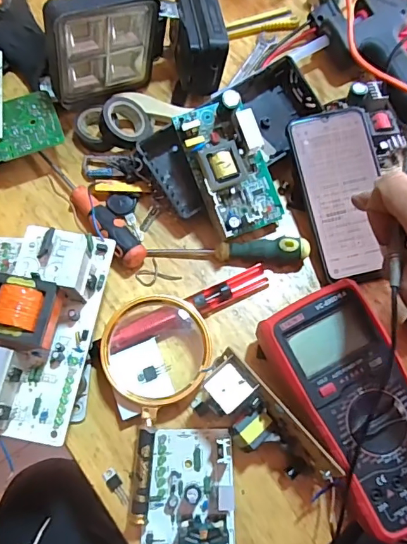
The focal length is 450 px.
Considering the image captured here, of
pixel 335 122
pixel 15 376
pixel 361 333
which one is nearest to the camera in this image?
pixel 15 376

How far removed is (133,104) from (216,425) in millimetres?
323

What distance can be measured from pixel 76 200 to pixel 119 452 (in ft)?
0.785

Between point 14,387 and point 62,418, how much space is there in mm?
43

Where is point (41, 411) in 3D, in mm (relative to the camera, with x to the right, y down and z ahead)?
(-122, 105, 339)

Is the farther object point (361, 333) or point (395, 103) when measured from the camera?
point (395, 103)

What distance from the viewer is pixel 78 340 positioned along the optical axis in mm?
357

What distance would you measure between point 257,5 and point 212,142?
246mm

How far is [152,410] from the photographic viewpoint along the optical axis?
360 millimetres

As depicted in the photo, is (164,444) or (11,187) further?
(11,187)

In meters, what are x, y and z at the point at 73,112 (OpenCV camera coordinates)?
(-0.138, -0.169, 0.479)

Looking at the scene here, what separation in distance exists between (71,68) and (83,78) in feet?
0.068

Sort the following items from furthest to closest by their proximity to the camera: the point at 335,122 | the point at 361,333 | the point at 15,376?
the point at 335,122 > the point at 361,333 > the point at 15,376

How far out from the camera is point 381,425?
13.33 inches

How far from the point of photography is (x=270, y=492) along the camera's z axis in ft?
1.200

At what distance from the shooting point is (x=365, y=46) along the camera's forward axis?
0.480 m

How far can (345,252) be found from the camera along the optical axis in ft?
1.384

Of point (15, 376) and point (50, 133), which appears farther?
point (50, 133)

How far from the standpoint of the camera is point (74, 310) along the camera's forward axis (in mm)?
356

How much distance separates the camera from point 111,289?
42.5cm

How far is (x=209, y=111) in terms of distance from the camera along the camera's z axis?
43.0 centimetres

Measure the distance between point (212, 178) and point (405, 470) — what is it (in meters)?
0.279

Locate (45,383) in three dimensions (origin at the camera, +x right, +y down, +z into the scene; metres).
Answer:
(-0.121, 0.085, 0.345)
